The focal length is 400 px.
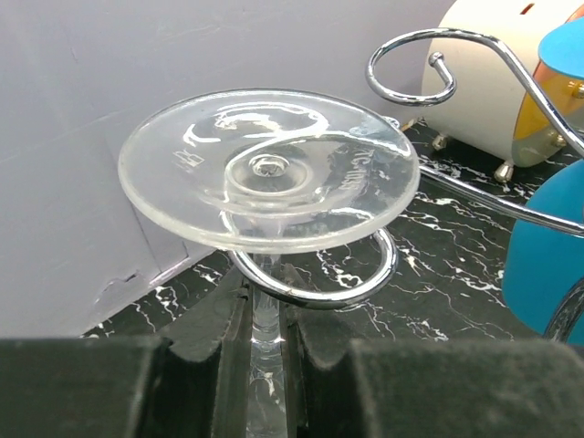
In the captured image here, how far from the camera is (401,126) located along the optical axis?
792 mm

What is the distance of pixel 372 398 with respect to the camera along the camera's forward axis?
3.1 centimetres

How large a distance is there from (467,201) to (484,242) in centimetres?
8.9

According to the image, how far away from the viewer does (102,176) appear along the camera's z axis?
0.428 metres

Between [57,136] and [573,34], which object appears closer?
[573,34]

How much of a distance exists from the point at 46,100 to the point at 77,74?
39 mm

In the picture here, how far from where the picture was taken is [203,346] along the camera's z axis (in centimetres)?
6.8

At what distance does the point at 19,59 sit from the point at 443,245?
1.723ft

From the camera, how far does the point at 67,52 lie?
35.7 centimetres

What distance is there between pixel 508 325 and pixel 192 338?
465mm

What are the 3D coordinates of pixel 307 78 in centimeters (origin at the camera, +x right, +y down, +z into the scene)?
(2.3, -20.7, 58.7)

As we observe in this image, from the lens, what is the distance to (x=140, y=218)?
1.588 ft

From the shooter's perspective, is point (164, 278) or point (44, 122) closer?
point (44, 122)

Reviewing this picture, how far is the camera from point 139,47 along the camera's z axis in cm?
40.1

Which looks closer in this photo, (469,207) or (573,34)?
(573,34)

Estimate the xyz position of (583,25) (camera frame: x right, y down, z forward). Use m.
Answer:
(0.127, -0.084, 0.177)

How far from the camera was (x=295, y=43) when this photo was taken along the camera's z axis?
21.40 inches
